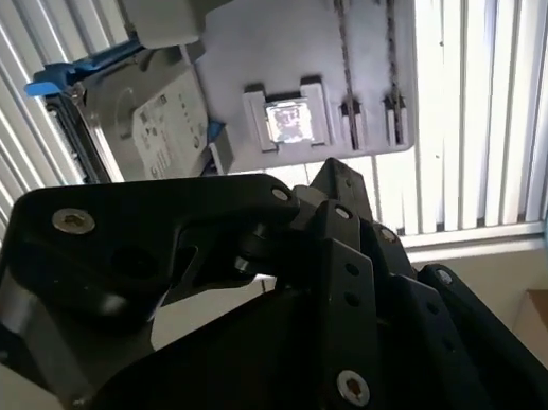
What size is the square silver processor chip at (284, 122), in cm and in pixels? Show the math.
Actual size ≈ 3.5 cm
Endpoints: (269, 124), (311, 119)
Apparent size = sqrt((311 - 269)^2 + (124 - 119)^2) = 42 px
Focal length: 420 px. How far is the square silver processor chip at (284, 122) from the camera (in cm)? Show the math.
Depth = focal length * actual size / apparent size = 420 * 3.5 / 42 = 35.0 cm
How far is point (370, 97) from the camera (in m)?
0.342
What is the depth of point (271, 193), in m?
0.109
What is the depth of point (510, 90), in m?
0.347
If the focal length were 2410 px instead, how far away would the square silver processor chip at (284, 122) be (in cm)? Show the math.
Depth = focal length * actual size / apparent size = 2410 * 3.5 / 42 = 200.8 cm
